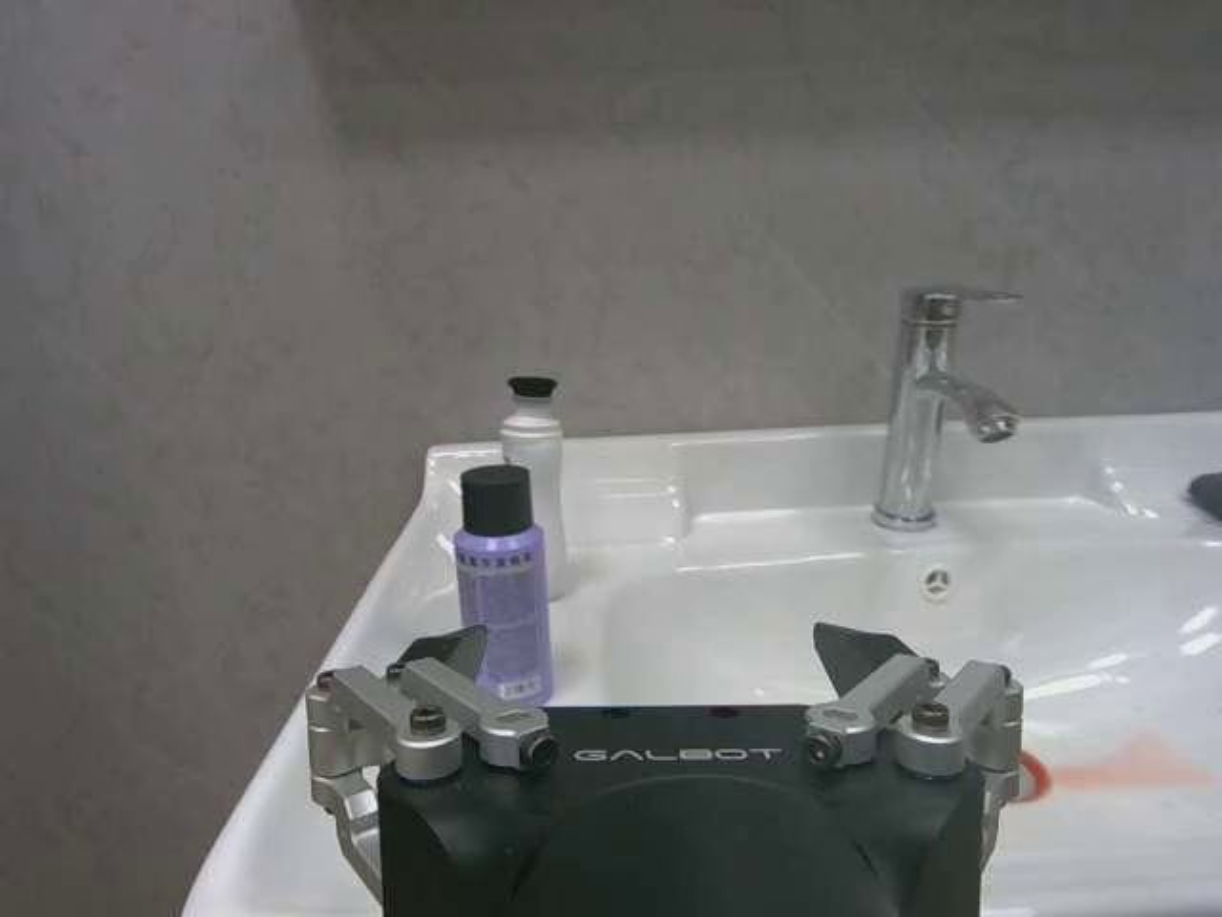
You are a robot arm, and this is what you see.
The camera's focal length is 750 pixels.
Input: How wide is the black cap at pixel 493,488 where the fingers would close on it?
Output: 31 millimeters
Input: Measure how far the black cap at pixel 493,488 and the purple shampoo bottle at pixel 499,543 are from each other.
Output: 27 millimeters
